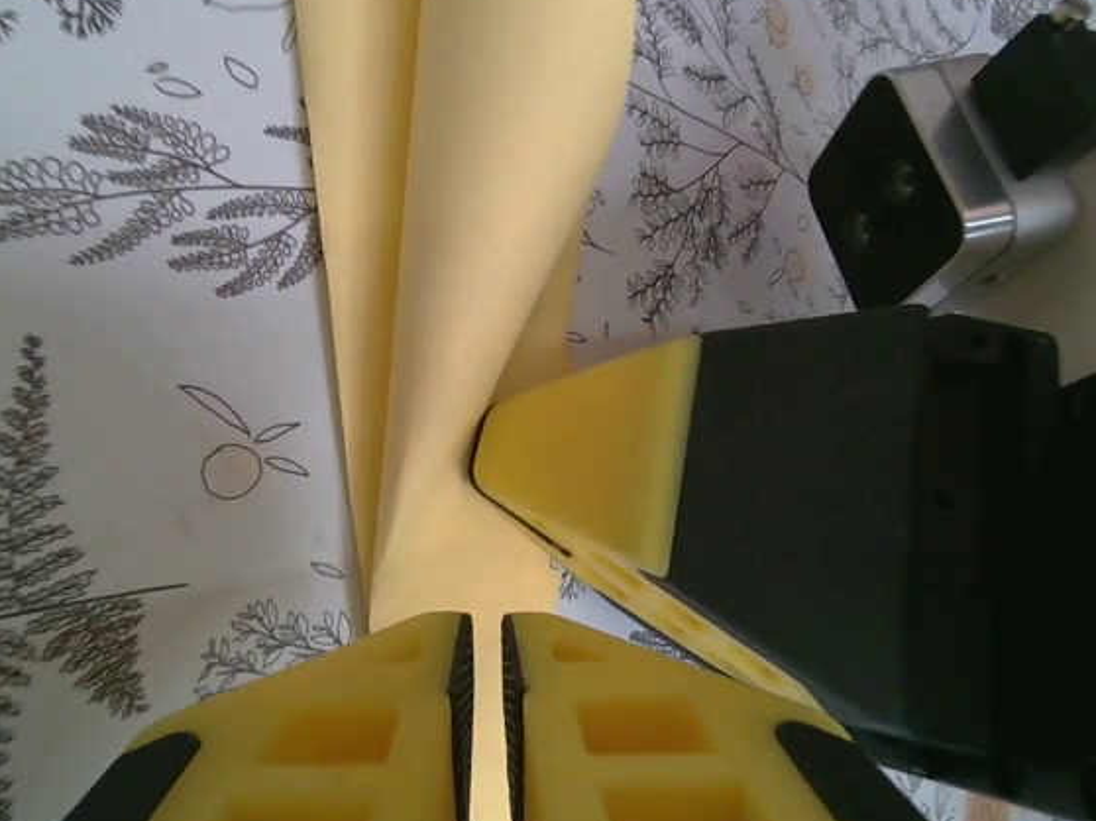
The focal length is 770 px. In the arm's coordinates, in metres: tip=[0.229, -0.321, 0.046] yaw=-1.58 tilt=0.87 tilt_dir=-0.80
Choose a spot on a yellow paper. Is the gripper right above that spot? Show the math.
Yellow paper: at (497, 187)
Going straight down, the gripper lands at: (358, 607)
Error right in the picture ≈ 0.013 m
Error up in the picture ≈ 0.064 m
Picture right, in the arm's axes = (cos(yaw), sin(yaw)) = (cos(-1.58), sin(-1.58)) = (-0.009, -1.000)
Picture up, in the arm's axes = (-sin(yaw), cos(yaw)) = (1.000, -0.009)
Move = error right * picture right + error up * picture up = 0.013 * (-0.009, -1.000) + 0.064 * (1.000, -0.009) = (0.064, -0.014) m
Target = tip + move = (0.229, -0.321) + (0.064, -0.014) = (0.293, -0.335) m
Length of the move = sqrt(0.064^2 + (-0.014)^2) = 0.066 m
Lined up (within 0.02 m)? 0.066 >= 0.02, so no
